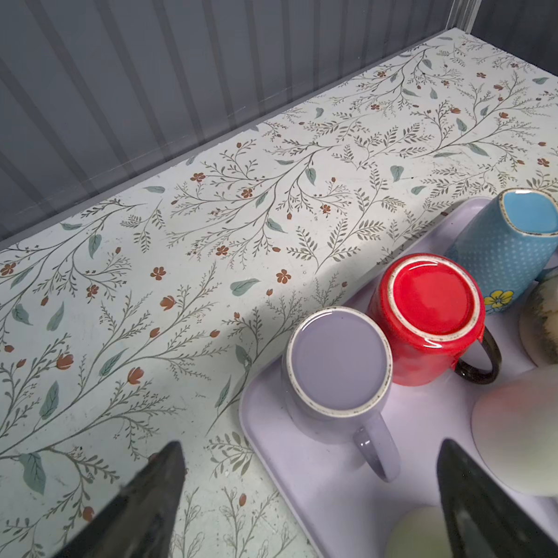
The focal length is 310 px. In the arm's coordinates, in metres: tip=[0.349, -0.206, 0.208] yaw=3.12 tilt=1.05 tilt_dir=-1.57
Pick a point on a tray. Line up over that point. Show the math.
Tray: at (348, 508)
Where the gripper would land: (316, 485)
Error right in the image ≈ 0.024 m
Error up in the image ≈ -0.014 m
Image right, in the arm's axes = (cos(yaw), sin(yaw)) = (cos(3.12), sin(3.12)) = (-1.000, 0.022)
Image up, in the arm's axes = (-sin(yaw), cos(yaw)) = (-0.022, -1.000)
Move = error right × image right + error up × image up = 0.024 × (-1.000, 0.022) + (-0.014) × (-0.022, -1.000) = (-0.024, 0.015) m
Goal = tip + move = (0.349, -0.206) + (-0.024, 0.015) = (0.325, -0.191) m
Length of the move = √((-0.024)² + 0.015²) = 0.028 m
Lined up already (within 0.02 m)? 0.028 ≥ 0.02, so no
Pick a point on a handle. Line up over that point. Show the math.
Handle: at (372, 438)
Where the gripper would land: (316, 485)
Error right in the image ≈ 0.040 m
Error up in the image ≈ 0.023 m
Image right, in the arm's axes = (cos(yaw), sin(yaw)) = (cos(3.12), sin(3.12)) = (-1.000, 0.022)
Image up, in the arm's axes = (-sin(yaw), cos(yaw)) = (-0.022, -1.000)
Move = error right × image right + error up × image up = 0.040 × (-1.000, 0.022) + 0.023 × (-0.022, -1.000) = (-0.041, -0.022) m
Goal = tip + move = (0.349, -0.206) + (-0.041, -0.022) = (0.308, -0.228) m
Length of the move = √((-0.041)² + (-0.022)²) = 0.047 m
Lined up already (within 0.02 m)? 0.047 ≥ 0.02, so no
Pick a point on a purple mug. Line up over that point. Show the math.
Purple mug: at (338, 359)
Where the gripper would land: (316, 485)
Error right in the image ≈ 0.019 m
Error up in the image ≈ 0.067 m
Image right, in the arm's axes = (cos(yaw), sin(yaw)) = (cos(3.12), sin(3.12)) = (-1.000, 0.022)
Image up, in the arm's axes = (-sin(yaw), cos(yaw)) = (-0.022, -1.000)
Move = error right × image right + error up × image up = 0.019 × (-1.000, 0.022) + 0.067 × (-0.022, -1.000) = (-0.020, -0.067) m
Goal = tip + move = (0.349, -0.206) + (-0.020, -0.067) = (0.329, -0.273) m
Length of the move = √((-0.020)² + (-0.067)²) = 0.070 m
Lined up already (within 0.02 m)? 0.070 ≥ 0.02, so no
